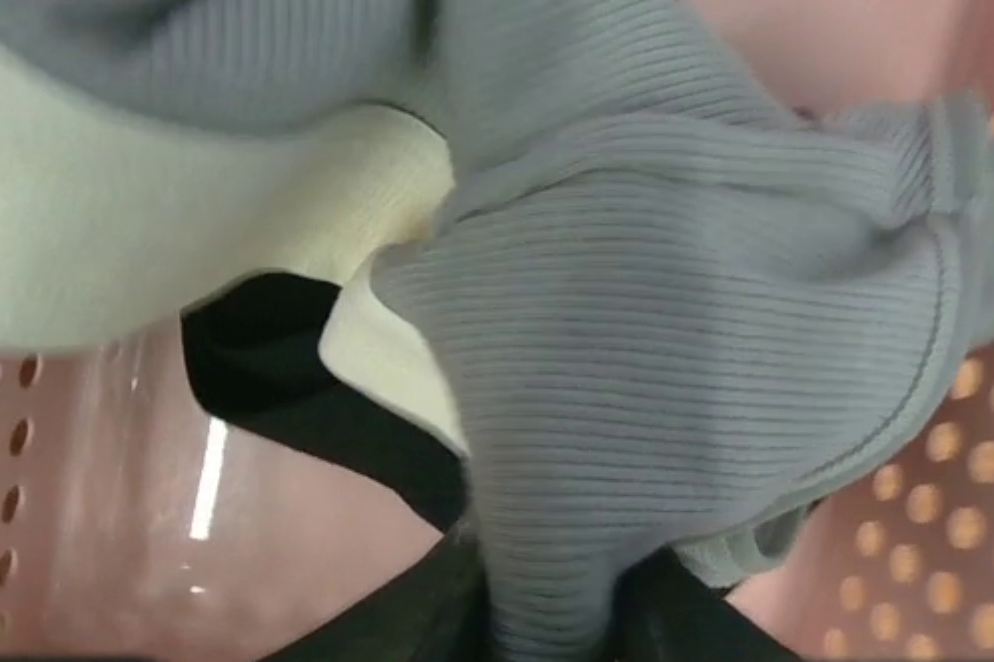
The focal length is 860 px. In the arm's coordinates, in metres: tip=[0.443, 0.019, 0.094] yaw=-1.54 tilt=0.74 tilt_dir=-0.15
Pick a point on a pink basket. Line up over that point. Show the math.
Pink basket: pixel (14, 503)
Where the gripper would land: (563, 516)
Gap right in the picture ~ -0.110 m
Gap up in the picture ~ -0.006 m
Picture right, in the arm's axes = (cos(yaw), sin(yaw)) = (cos(-1.54), sin(-1.54)) = (0.031, -1.000)
Picture up, in the arm's axes = (-sin(yaw), cos(yaw)) = (1.000, 0.031)
Move = gap right * picture right + gap up * picture up = -0.110 * (0.031, -1.000) + (-0.006) * (1.000, 0.031) = (-0.009, 0.110) m
Target = tip + move = (0.443, 0.019) + (-0.009, 0.110) = (0.434, 0.129) m
Length of the move = sqrt((-0.009)**2 + 0.110**2) = 0.110 m
Already lined up (within 0.02 m)? 0.110 >= 0.02, so no
